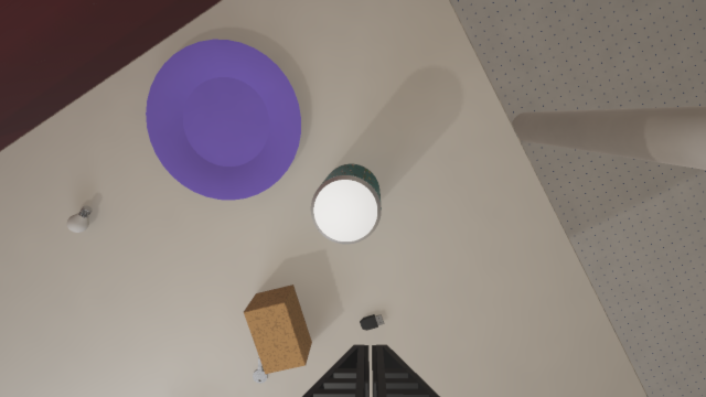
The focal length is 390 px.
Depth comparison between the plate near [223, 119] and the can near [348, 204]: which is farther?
the plate
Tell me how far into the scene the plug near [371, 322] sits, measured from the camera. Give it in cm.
Roughly 54.1 centimeters from the viewpoint.
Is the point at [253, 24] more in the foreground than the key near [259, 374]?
yes
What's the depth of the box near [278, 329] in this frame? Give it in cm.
The camera is 49.8 centimeters from the box near [278, 329].
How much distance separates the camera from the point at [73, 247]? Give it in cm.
That's 55.0 centimeters.
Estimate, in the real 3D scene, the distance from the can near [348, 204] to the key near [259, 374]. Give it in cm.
Roughly 32.8 centimeters in a straight line.
